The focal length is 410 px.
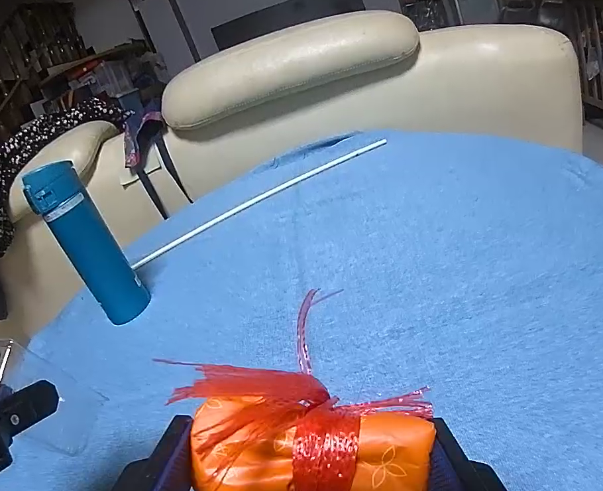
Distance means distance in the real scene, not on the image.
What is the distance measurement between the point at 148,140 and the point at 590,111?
2623mm

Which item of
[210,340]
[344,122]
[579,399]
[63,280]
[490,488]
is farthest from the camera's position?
[63,280]

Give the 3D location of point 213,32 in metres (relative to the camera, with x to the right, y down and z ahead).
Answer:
(-0.973, -2.453, 4.129)

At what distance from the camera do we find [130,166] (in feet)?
2.731

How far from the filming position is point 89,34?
3.973m

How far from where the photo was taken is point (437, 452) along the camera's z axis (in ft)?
0.286

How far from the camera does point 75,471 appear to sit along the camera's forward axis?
0.948ft

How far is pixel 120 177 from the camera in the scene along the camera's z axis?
2.789 feet

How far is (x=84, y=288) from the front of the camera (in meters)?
0.629

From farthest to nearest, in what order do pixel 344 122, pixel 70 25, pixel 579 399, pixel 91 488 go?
pixel 70 25 > pixel 344 122 > pixel 91 488 > pixel 579 399

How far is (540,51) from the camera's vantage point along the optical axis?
0.660 meters

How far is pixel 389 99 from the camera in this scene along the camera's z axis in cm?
74.7

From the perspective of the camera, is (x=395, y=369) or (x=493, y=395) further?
(x=395, y=369)

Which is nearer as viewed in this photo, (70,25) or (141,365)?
(141,365)

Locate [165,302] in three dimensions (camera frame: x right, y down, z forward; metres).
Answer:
(-0.170, 0.069, 0.490)

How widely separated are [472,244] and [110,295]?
16.69 inches

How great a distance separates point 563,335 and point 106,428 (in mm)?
407

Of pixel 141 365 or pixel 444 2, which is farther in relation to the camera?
pixel 444 2

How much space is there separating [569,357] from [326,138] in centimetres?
64.2

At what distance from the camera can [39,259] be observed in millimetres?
950

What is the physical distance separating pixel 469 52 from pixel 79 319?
2.742 ft

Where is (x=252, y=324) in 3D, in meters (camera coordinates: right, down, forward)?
(-0.049, 0.077, 0.394)

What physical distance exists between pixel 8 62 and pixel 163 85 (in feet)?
5.573
